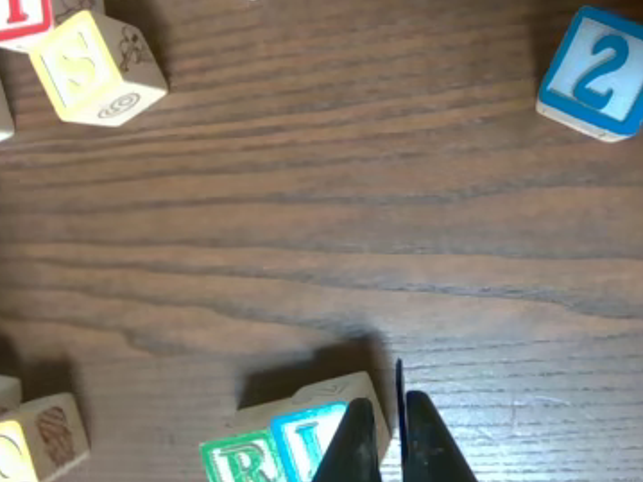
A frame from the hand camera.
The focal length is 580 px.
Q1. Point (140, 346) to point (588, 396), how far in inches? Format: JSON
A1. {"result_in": 7.0}

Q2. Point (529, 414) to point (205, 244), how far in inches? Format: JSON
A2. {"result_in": 5.5}

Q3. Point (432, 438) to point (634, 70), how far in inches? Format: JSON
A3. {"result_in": 5.1}

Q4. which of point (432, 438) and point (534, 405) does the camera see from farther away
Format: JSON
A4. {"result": "point (534, 405)"}

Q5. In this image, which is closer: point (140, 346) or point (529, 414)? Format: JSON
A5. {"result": "point (529, 414)"}

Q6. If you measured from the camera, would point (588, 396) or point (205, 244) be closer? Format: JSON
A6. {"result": "point (588, 396)"}

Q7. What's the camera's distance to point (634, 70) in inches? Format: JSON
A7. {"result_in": 6.1}

